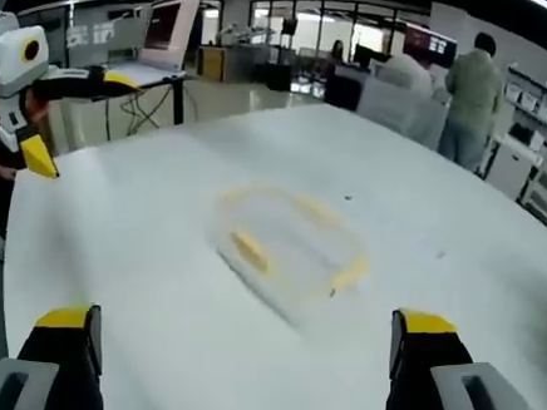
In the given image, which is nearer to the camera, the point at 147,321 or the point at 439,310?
the point at 147,321

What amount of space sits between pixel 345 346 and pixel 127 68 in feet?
3.174

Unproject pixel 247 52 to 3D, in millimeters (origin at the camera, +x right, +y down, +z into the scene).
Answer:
(-454, -3157, 4823)

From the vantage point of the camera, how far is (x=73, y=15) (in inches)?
140.61

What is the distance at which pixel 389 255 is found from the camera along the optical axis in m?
0.386

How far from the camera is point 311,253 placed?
371 millimetres

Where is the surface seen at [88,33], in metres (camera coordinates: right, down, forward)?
(-4.112, -3.975, 4.012)

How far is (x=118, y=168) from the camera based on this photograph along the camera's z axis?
48.4 cm

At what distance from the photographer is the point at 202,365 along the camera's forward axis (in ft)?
0.720

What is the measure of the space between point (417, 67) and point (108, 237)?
8.554ft

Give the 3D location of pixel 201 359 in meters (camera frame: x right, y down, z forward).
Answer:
(-0.067, 0.155, 0.225)

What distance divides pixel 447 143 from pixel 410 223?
208.0 cm

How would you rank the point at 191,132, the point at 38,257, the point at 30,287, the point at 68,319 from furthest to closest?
1. the point at 191,132
2. the point at 38,257
3. the point at 30,287
4. the point at 68,319

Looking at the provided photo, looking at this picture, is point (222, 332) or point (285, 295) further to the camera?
point (285, 295)

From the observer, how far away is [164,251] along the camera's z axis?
332mm

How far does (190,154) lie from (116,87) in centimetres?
31.7

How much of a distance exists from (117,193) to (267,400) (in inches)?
15.99

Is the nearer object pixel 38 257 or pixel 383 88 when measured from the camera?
pixel 38 257

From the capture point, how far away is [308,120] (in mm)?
882

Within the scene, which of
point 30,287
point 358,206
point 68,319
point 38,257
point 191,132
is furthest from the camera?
point 191,132

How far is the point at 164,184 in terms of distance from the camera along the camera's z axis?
0.459m

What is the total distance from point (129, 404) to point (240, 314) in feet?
0.514

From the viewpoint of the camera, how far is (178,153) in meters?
0.566
